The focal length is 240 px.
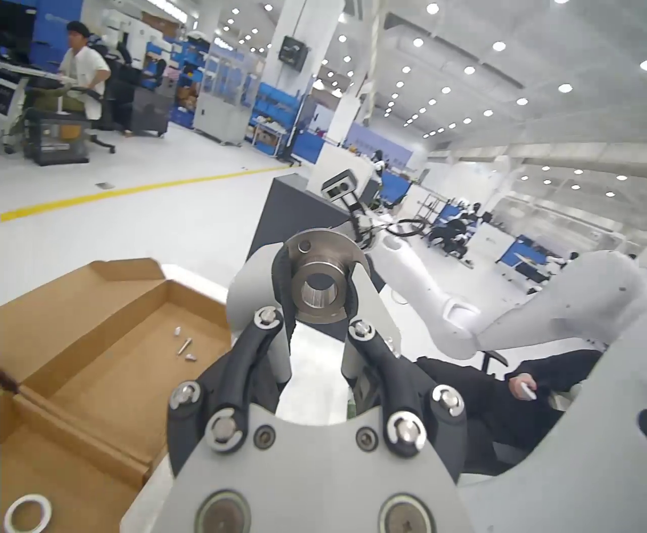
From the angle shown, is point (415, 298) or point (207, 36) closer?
point (415, 298)

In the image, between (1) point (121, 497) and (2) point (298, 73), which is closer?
(1) point (121, 497)

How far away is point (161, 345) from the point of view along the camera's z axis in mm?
488

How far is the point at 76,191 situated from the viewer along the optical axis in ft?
6.564

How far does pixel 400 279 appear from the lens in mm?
555

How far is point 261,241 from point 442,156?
748.2 centimetres

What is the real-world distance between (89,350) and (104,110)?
176.65 inches

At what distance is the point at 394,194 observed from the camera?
5.012 meters

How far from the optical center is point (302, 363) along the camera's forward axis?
1.963ft

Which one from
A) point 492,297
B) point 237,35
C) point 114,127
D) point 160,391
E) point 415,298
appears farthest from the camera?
point 237,35

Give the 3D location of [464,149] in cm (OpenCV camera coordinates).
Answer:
(422.5, -341.3, 663.7)

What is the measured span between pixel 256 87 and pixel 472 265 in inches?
237.62

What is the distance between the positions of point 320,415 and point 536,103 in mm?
7935

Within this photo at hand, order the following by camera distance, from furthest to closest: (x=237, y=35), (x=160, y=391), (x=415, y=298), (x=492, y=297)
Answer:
(x=237, y=35) > (x=492, y=297) > (x=415, y=298) > (x=160, y=391)

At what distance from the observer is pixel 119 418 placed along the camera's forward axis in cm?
36.1

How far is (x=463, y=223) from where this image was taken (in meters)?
4.890

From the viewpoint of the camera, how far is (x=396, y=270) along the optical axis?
0.547 meters

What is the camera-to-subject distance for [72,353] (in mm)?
362

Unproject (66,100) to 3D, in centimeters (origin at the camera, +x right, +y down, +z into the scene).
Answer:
(-251.6, -171.5, 217.5)

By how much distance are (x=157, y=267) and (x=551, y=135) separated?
27.191 feet

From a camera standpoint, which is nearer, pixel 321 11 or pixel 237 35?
pixel 321 11

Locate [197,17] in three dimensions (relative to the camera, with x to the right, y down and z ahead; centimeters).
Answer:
(-262.2, -560.8, 488.2)

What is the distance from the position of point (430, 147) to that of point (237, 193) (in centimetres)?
621.9
